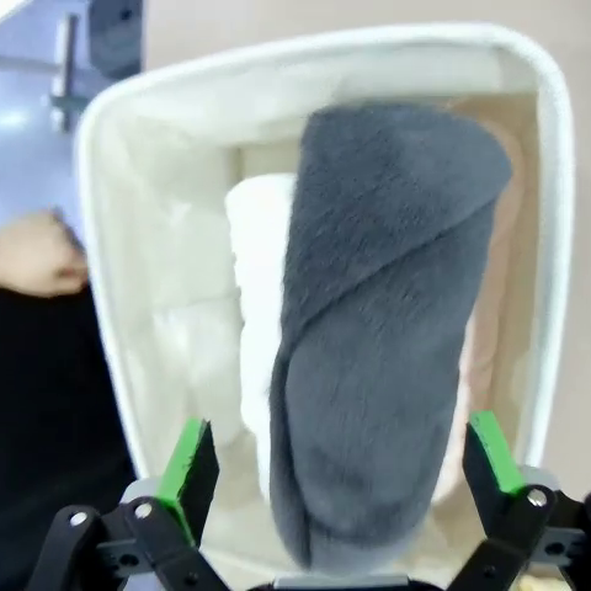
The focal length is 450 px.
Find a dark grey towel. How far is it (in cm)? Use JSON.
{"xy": [389, 319], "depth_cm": 15.0}
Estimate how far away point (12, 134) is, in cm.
144.3
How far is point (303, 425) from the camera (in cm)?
16.4
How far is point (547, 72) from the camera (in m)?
0.12
